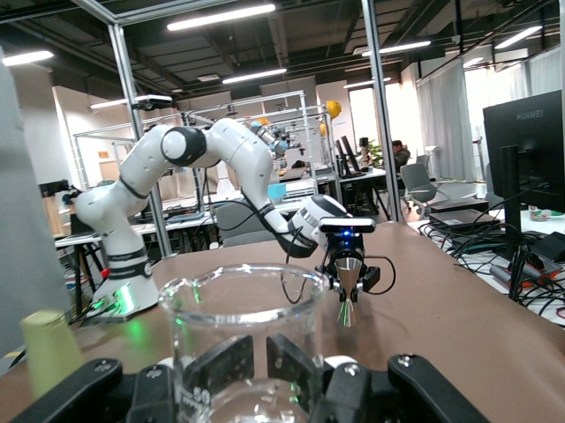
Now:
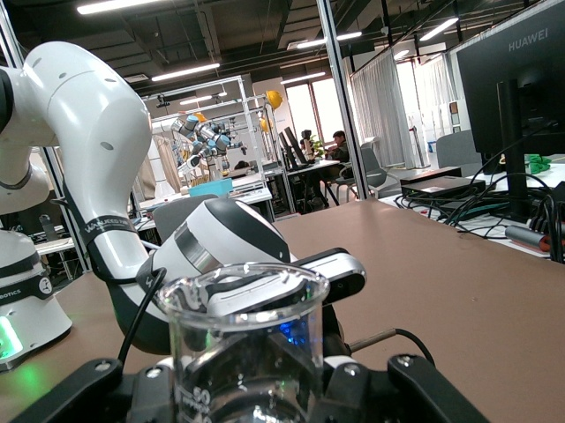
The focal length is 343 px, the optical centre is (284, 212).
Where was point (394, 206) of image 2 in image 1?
[417, 233]
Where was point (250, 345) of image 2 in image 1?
moved
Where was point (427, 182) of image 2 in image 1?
[452, 214]
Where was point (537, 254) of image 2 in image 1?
[503, 290]
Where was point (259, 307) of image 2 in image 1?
moved
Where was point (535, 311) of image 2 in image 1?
[470, 331]
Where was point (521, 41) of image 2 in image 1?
[525, 114]
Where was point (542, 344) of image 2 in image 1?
[460, 351]
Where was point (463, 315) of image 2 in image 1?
[422, 328]
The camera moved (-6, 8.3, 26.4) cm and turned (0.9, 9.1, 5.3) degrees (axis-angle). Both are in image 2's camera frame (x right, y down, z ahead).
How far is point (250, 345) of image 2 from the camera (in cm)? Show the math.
In image 1: it moved, so can't triangulate
Depth by eye ~ 9.8 cm
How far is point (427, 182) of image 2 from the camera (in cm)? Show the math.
In image 1: (452, 214)
Lens distortion: small
Without the rotation = (452, 214) rotated by (-0.9, -9.1, -5.3) degrees = (389, 207)
Parallax in x = 389 - 427 = -38 px
Pixels from centre = 389 - 284 = 105 px
Depth = (focal length * move right - pixels from centre * move ahead) / parallax = (343 * (-6) - 105 * 26.4) / (-38) = (-2058 - 2772) / (-38) = -4830 / (-38) = 127.1 cm
